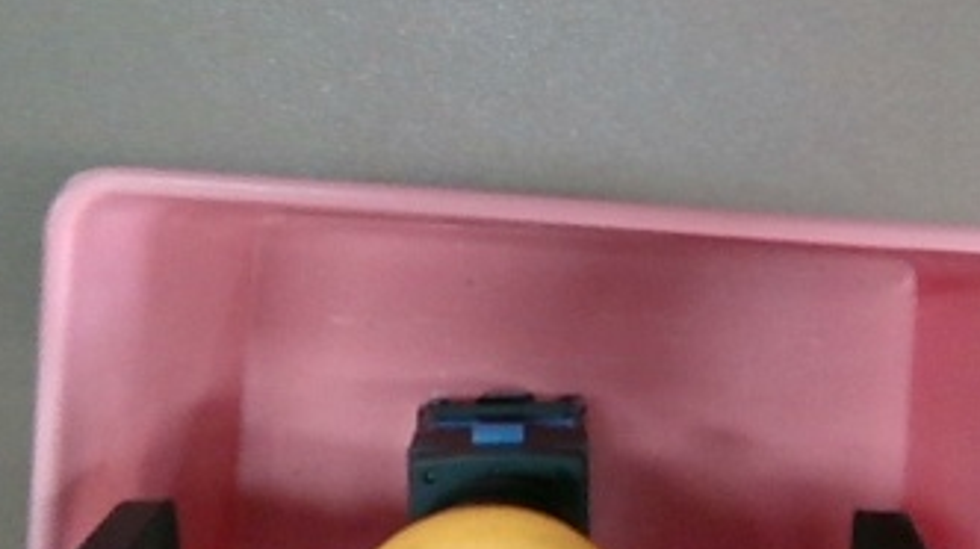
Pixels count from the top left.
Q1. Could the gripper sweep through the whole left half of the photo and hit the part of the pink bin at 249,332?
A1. yes

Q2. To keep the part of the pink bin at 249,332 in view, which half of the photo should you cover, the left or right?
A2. right

